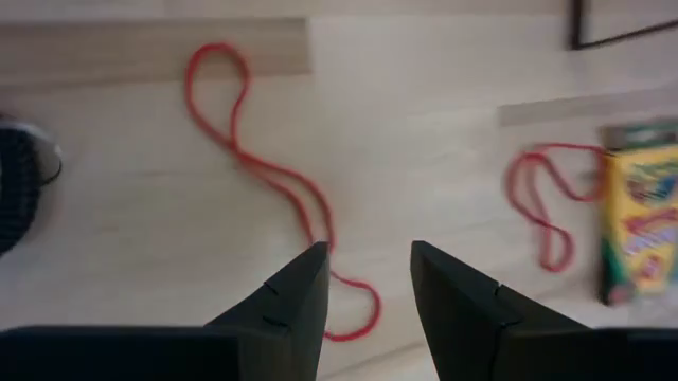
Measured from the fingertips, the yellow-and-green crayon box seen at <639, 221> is 20.3 centimeters away.
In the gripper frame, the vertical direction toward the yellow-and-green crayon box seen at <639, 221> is down.
